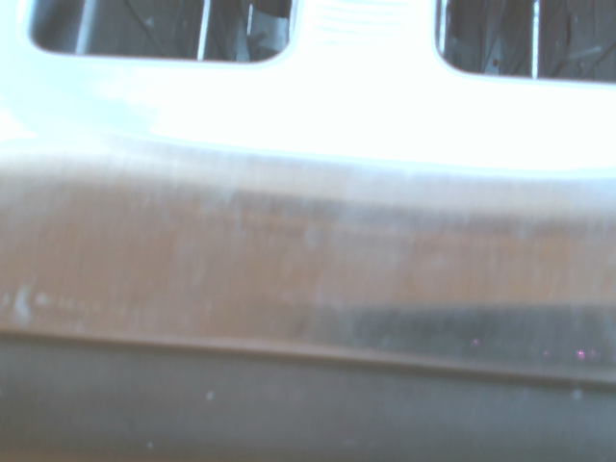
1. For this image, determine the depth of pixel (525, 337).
7.1 cm
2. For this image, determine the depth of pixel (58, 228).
7.6 cm
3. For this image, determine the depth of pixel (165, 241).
7.4 cm
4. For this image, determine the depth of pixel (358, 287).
7.2 cm
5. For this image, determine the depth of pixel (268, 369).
7.4 cm
